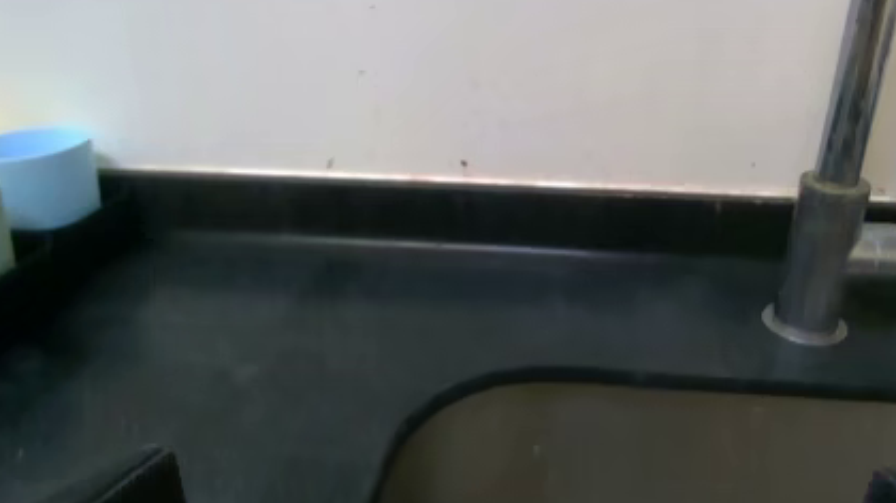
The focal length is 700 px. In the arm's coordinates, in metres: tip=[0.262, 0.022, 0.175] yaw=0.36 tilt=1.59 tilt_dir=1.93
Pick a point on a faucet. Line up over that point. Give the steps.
Faucet: at (869, 101)
Going straight down, the gripper lands: below the image
Gap right in the image ≈ 0.171 m
Gap up in the image ≈ 0.285 m
Image right, in the arm's axes = (cos(yaw), sin(yaw)) = (cos(0.36), sin(0.36)) = (0.936, 0.352)
Image up, in the arm's axes = (-sin(yaw), cos(yaw)) = (-0.352, 0.936)
Move = gap right × image right + gap up × image up = 0.171 × (0.936, 0.352) + 0.285 × (-0.352, 0.936) = (0.060, 0.327) m
Target = tip + move = (0.262, 0.022) + (0.060, 0.327) = (0.322, 0.349) m
Distance to move = √(0.060² + 0.327²) = 0.332 m
Lined up already (within 0.02 m)? 0.332 ≥ 0.02, so no
